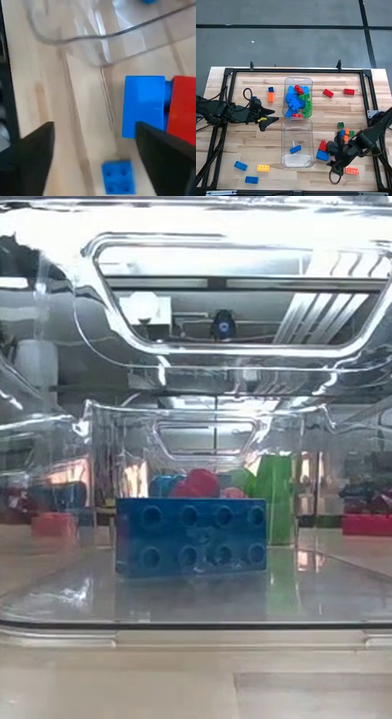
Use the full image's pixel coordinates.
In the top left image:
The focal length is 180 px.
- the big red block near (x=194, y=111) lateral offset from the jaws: right by 0.094m
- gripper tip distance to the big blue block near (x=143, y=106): 0.086m
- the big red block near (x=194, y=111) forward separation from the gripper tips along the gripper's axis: 0.051m
